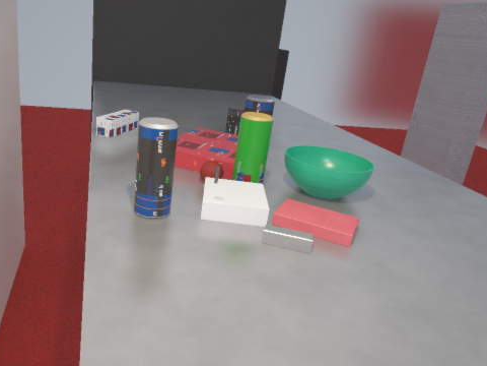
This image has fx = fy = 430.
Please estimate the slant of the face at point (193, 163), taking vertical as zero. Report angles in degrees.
0 deg
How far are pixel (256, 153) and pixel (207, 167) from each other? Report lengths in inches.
4 in
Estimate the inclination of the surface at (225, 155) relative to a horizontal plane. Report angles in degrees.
0 deg
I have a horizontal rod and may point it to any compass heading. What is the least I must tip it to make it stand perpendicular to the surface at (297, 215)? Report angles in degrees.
88 deg
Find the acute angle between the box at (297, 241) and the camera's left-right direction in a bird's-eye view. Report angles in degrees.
11 deg
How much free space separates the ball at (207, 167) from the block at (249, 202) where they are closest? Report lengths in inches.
1 in
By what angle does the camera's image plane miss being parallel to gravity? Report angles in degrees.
19 deg
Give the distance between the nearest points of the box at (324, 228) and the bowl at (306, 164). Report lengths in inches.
2 in
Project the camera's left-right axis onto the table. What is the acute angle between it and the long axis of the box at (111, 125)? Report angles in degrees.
75 deg
